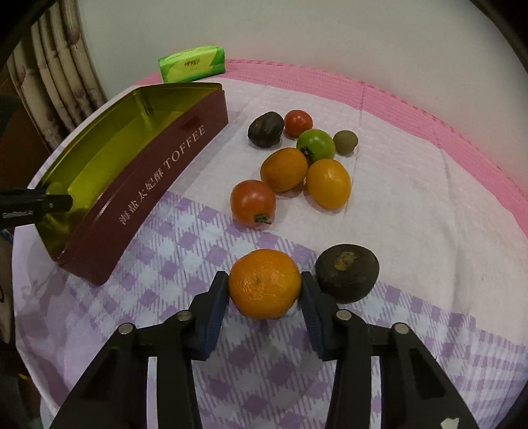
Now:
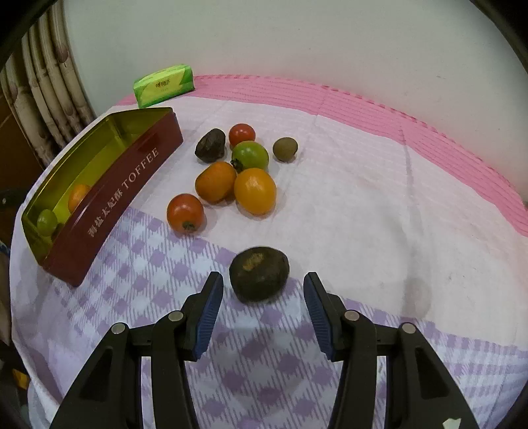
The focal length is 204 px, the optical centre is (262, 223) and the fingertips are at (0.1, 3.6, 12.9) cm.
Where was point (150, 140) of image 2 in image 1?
[196, 116]
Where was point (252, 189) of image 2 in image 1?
[330, 181]
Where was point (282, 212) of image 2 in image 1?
[353, 208]
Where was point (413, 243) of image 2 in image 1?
[459, 245]
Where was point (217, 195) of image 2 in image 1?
[289, 184]
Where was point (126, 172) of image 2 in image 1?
[168, 149]
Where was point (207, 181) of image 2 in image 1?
[280, 167]
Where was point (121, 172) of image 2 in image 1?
[162, 150]
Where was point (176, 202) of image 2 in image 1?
[243, 190]
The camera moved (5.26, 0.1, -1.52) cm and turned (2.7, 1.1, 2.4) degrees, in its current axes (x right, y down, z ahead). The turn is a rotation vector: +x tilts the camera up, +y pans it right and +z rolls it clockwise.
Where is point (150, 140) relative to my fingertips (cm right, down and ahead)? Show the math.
Match in image 1: (196, 116)
Lens distortion: too large to triangulate
Depth by eye ≈ 18.3 cm
Right of the camera ≈ -12.1 cm
Down from the camera ≈ -9.1 cm
From the fingertips = (right, down, depth) - fingertips = (-12.1, -9.1, 18.3) - (0.1, 3.6, 12.9) = (-12.2, -12.7, 5.4) cm
Between the fingers? no
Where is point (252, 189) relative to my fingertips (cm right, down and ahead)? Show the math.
Match in image 1: (330, 181)
Lens distortion: small
With the camera's turn undone = (330, 181) rotated by (-2.7, -1.1, -2.4) degrees = (324, 188)
Shift in x = 324 - 252 = 72 px
Pixels from centre = 324 - 262 = 62 px
Depth = (focal length × move right - pixels from centre × move ahead) / shift = (204 × 5.26 - 62 × (-1.52)) / 72 = (1073.04 - (-94.24)) / 72 = 1167.28 / 72 = 16.2 cm
Right of the camera = (x - centre x) × depth / focal length = (252 - 262) × 16.2 / 204 = -0.8 cm
Down from the camera = (y - centre y) × depth / focal length = (189 - 223) × 16.2 / 204 = -2.7 cm
From the fingertips = (right, down, depth) - fingertips = (-0.8, -2.7, 16.2) - (0.1, 3.6, 12.9) = (-0.9, -6.3, 3.3) cm
Between the fingers? no
